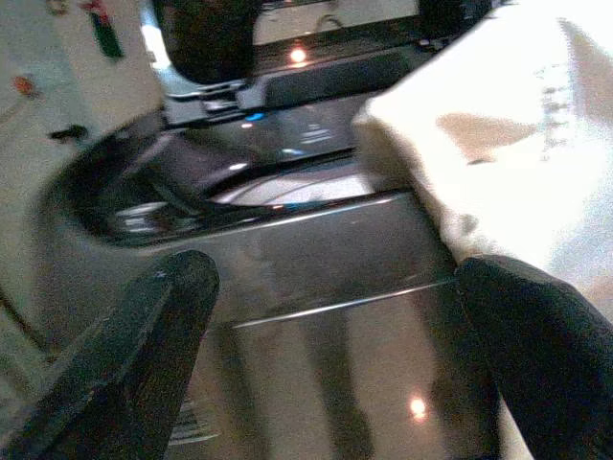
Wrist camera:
1. Camera distance of the spot at pixel column 334, row 32 in centimetres?
54.0 cm
2. What's the depth to the spot at pixel column 167, row 53 in centimetres?
48.2 cm
3. Estimate how far from the lens the spot at pixel column 305, row 363 is. Answer in centimetres.
21.7 cm
4. Please report the distance between the lens and the spot at pixel column 310, row 373. Answer in centimetres.
22.0 cm
5. Which one's nearer, the spot at pixel column 498, row 26 or the spot at pixel column 225, row 34?
The spot at pixel column 498, row 26
6. Need depth of the spot at pixel column 224, row 60 from the camera. Answer in centimetres.
50.4 cm
